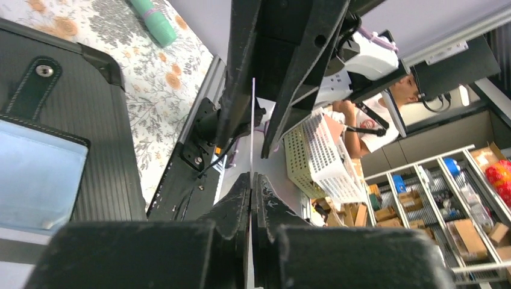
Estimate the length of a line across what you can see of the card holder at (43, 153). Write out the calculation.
Actual size ≈ 8.3 cm
Edges: (19, 229), (46, 126)
Apparent size = √((46 − 19)² + (229 − 126)²) = 106 px
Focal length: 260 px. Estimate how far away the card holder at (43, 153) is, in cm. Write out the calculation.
Distance from the camera = focal length × actual size / apparent size = 260 × 8.3 / 106 = 20.4 cm
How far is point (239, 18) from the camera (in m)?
0.161
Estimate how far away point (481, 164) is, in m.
3.705
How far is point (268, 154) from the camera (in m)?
0.159
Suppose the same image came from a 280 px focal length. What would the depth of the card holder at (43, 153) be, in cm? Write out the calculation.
Distance from the camera = focal length × actual size / apparent size = 280 × 8.3 / 106 = 21.9 cm
